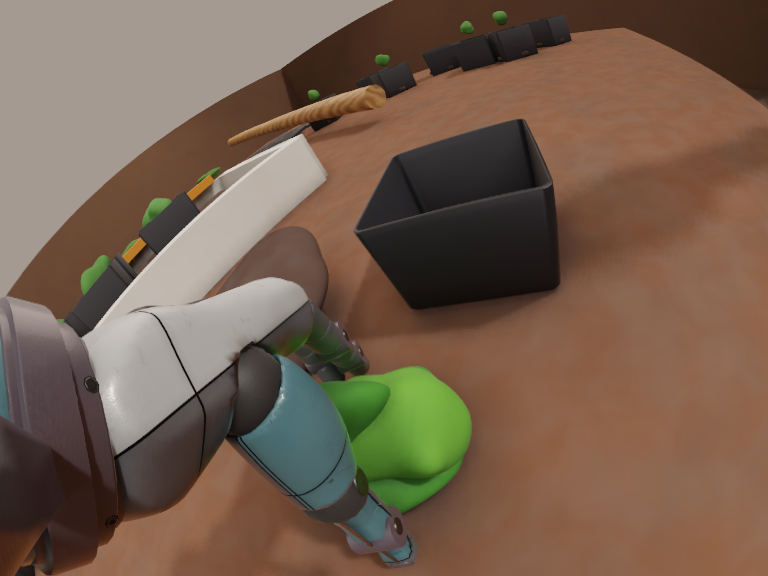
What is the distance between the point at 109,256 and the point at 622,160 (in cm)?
373.7

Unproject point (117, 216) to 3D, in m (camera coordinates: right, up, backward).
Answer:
(-2.731, 0.733, -2.464)

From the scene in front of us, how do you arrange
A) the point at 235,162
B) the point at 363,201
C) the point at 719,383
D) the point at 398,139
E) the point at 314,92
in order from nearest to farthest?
the point at 719,383 < the point at 363,201 < the point at 398,139 < the point at 314,92 < the point at 235,162

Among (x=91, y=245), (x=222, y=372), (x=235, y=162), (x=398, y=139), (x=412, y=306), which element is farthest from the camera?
(x=235, y=162)

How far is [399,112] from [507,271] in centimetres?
98.9

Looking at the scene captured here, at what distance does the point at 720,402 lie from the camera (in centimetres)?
11.1

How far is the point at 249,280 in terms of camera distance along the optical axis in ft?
1.08

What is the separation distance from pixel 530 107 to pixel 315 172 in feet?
1.69

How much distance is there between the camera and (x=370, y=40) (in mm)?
3124

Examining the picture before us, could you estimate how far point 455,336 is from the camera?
0.26 metres

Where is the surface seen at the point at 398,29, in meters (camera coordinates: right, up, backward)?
(0.167, 2.980, -2.891)

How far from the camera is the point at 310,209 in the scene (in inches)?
25.64

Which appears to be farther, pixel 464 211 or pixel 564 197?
pixel 564 197

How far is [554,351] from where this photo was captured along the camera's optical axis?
0.20m

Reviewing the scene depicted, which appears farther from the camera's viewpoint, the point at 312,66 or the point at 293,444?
the point at 312,66

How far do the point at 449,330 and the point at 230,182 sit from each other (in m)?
1.17

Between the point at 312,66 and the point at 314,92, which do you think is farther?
the point at 312,66

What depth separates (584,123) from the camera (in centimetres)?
41.4

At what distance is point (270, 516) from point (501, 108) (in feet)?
2.63

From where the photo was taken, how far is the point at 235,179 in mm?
1067

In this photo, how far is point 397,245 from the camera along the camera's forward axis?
0.24 meters

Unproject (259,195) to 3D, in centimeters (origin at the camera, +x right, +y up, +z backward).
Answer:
(-27.1, 20.2, -64.9)

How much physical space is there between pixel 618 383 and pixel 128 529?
538 mm
